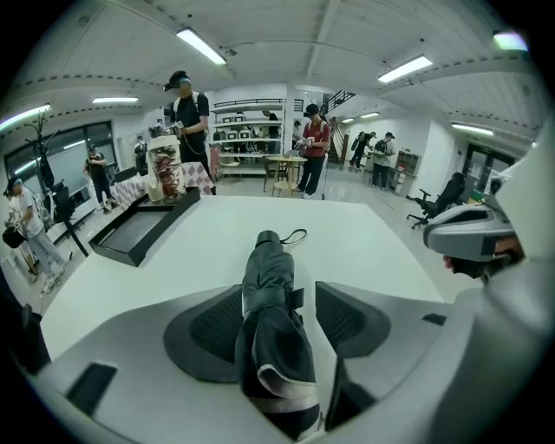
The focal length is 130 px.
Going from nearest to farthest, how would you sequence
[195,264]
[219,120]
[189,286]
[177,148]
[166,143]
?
[189,286] → [195,264] → [166,143] → [177,148] → [219,120]

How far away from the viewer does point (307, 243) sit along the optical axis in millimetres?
255

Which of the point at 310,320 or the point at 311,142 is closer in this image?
the point at 310,320

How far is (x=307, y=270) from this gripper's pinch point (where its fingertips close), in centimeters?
10.0

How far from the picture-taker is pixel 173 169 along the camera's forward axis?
288mm

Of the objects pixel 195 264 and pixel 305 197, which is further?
pixel 305 197

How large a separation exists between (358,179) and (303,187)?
261.7cm

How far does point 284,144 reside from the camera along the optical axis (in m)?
3.117

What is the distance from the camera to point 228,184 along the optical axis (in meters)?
2.902

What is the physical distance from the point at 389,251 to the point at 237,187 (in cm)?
285.5

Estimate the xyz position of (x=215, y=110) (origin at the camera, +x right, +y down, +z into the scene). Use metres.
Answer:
(-1.609, -2.793, 2.547)

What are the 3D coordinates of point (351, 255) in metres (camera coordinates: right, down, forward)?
(0.139, 0.067, 0.229)

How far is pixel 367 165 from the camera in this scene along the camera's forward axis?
4360mm

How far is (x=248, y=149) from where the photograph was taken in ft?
11.949

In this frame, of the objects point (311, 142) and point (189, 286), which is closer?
point (189, 286)

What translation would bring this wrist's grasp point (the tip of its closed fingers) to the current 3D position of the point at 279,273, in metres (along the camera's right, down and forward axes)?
(-0.007, 0.004, 0.027)

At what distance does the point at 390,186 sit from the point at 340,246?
486.2cm

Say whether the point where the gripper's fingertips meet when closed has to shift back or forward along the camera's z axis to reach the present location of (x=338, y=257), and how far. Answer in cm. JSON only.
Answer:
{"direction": "forward", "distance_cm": 11.6}

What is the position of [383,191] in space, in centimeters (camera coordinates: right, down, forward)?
(303.9, -85.4, 317.3)

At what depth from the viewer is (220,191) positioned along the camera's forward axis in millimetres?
2567

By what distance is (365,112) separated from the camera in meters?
3.694

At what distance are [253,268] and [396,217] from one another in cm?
294.6

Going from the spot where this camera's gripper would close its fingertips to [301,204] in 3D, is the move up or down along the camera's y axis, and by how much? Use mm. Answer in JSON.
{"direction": "up", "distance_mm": 104}

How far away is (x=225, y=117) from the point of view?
2653 mm

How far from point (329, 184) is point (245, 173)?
2165 millimetres

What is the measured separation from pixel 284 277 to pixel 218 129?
4.155m

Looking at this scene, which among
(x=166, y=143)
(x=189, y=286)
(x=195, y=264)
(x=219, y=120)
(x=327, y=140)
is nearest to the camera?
(x=189, y=286)
